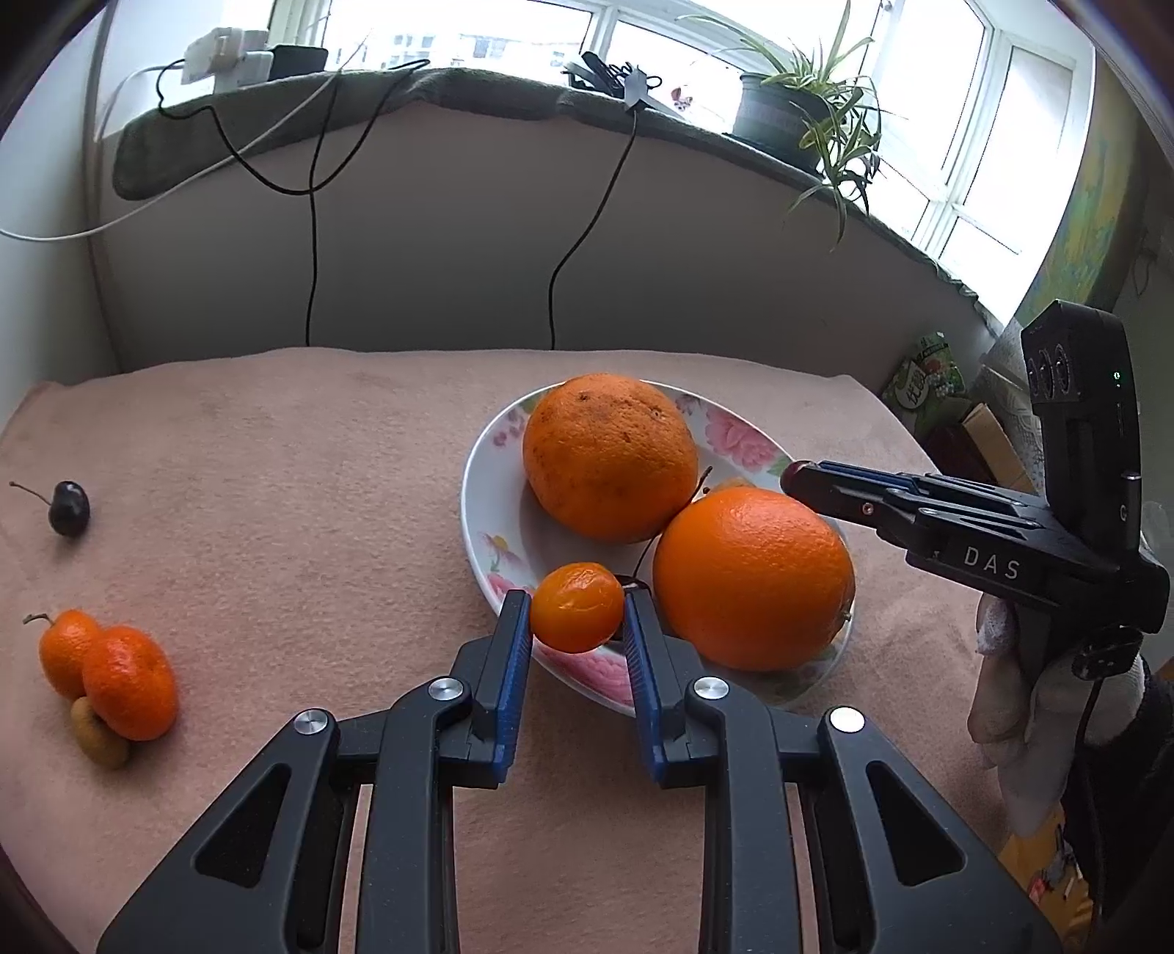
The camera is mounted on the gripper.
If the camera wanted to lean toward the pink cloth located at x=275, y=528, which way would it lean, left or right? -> left
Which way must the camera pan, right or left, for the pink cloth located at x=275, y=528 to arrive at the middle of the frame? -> left
